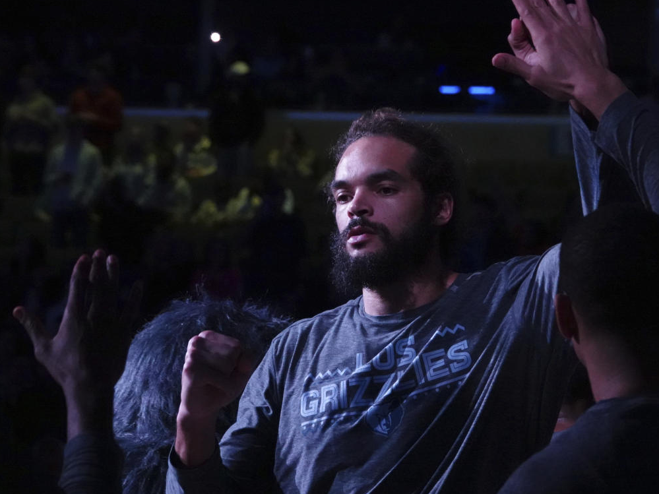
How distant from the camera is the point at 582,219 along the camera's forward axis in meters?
1.41

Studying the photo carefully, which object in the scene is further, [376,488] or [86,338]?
[376,488]

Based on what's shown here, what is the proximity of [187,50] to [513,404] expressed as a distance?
32.9ft

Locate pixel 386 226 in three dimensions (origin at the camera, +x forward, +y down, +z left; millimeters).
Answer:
(2129, -46, -128)

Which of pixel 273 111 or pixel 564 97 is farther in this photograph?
pixel 273 111

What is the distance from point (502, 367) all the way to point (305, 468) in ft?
1.45

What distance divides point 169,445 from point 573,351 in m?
0.92

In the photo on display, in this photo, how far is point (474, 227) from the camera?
5.80 meters

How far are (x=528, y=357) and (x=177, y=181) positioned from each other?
6.38 metres

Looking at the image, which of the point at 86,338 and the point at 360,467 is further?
the point at 360,467

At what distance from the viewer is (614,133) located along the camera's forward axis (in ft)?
4.80

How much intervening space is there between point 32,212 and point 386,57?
4.22m

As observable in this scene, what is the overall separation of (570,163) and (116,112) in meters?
4.46

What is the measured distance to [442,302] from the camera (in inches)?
79.6

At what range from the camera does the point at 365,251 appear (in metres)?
2.09

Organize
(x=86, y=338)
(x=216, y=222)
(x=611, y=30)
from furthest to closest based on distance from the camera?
(x=611, y=30), (x=216, y=222), (x=86, y=338)

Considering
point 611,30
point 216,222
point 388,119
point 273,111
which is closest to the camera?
point 388,119

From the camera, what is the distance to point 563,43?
5.09 feet

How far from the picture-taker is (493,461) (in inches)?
70.7

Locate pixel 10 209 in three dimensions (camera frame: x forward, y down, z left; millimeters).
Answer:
(8431, -335, 2844)

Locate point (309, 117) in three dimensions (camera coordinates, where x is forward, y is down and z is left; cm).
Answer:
(997, -137, 22)

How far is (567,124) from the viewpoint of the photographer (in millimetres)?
9802

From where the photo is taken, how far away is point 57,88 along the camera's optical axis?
33.4 feet
